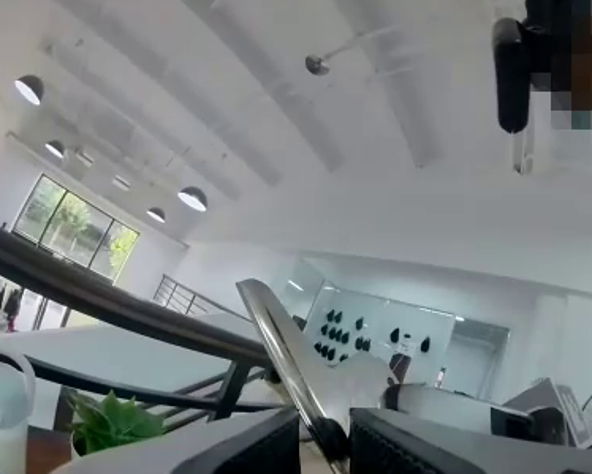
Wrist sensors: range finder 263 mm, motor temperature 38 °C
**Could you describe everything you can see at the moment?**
I'm looking up at a tilted view of a white room with ceiling beams and dome-shaped hanging lamps. A green succulent and a white container with a handle are at the lower left, near a dark curved railing, with windows showing greenery beyond. Farther back, dark shapes are arranged in rows on a pale wall or panel.

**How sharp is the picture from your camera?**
It is fairly soft and a little blurry, with fine details hard to make out.

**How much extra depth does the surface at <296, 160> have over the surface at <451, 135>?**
1.74 m

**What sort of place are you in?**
A bright, white-walled indoor space

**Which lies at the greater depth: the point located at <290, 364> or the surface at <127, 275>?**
the surface at <127, 275>

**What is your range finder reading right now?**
My range finder reads 263 mm.

